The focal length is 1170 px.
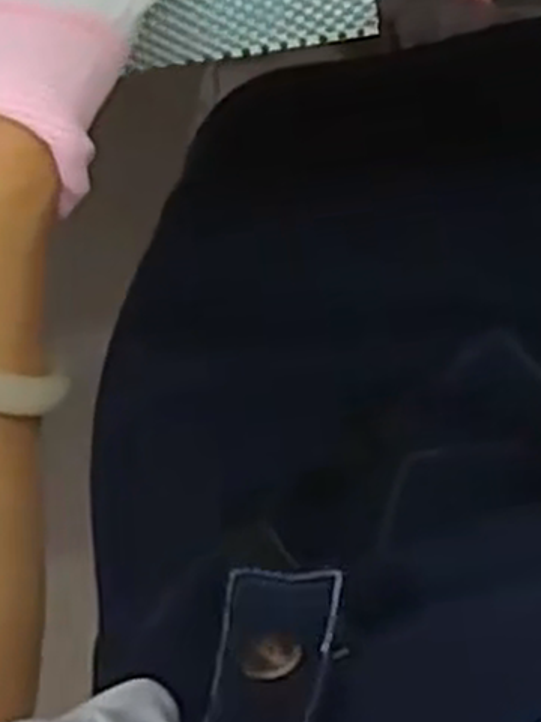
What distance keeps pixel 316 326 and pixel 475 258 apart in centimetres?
7.7

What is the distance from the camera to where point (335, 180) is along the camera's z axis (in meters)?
0.518

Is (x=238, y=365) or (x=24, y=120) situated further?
(x=238, y=365)

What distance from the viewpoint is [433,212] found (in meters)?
0.521

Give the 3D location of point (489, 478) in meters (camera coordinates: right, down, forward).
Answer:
(0.091, 0.047, 0.506)

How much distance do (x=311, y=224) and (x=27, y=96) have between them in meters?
0.243

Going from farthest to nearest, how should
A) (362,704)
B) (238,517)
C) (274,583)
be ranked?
(238,517), (274,583), (362,704)

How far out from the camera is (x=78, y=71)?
28.9 centimetres

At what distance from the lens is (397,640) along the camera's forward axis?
29.2cm

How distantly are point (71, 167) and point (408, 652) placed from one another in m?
0.144

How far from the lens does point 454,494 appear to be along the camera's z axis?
505 mm

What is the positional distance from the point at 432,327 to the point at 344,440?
2.48 inches

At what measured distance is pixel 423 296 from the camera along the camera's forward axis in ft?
1.699

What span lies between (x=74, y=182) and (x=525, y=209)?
0.273 metres

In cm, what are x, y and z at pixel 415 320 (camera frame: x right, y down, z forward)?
(6.3, -1.8, 51.6)

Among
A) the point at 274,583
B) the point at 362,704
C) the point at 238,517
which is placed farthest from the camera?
the point at 238,517

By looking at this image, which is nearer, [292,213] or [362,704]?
[362,704]

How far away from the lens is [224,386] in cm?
50.5

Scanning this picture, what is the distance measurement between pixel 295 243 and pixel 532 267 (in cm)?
10.4

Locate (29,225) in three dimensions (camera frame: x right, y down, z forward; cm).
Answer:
(-6.4, -3.5, 30.2)

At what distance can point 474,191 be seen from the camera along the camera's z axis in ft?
1.715

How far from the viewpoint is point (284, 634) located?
10.85 inches
